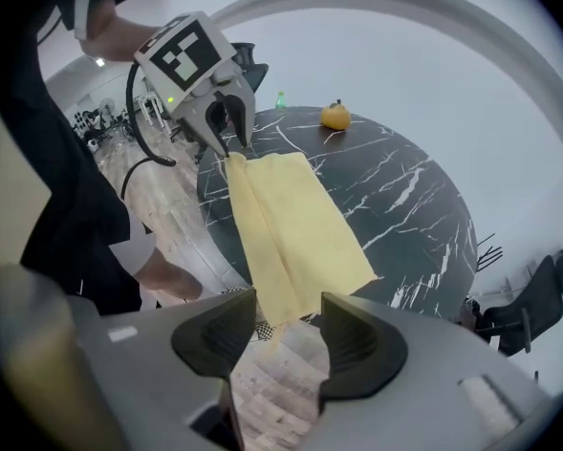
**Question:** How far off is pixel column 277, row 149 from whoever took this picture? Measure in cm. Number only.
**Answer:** 30.3

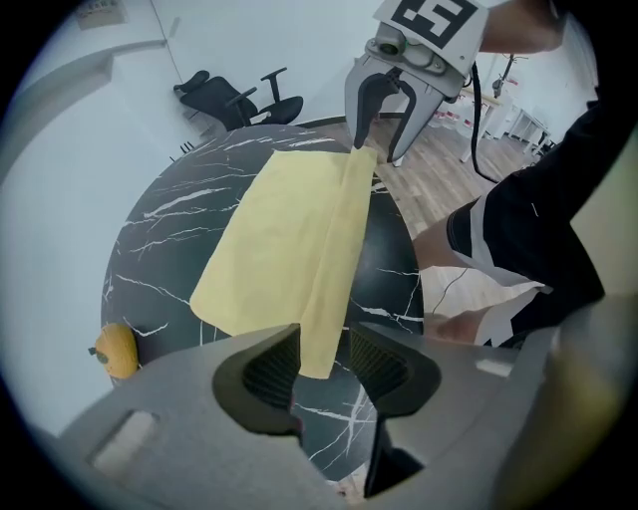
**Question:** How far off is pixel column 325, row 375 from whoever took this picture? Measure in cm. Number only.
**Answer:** 11.4

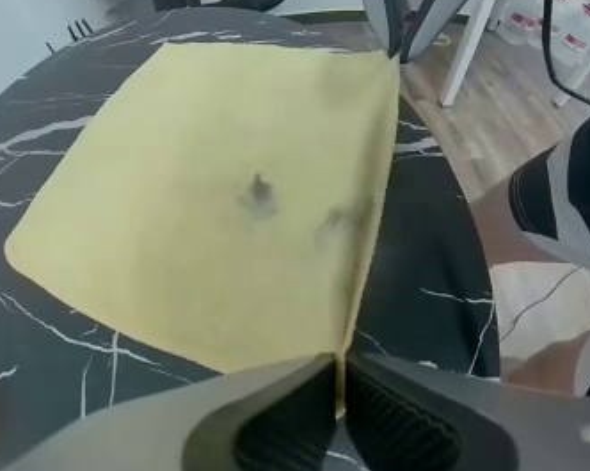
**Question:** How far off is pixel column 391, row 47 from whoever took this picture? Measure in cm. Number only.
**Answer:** 17.0

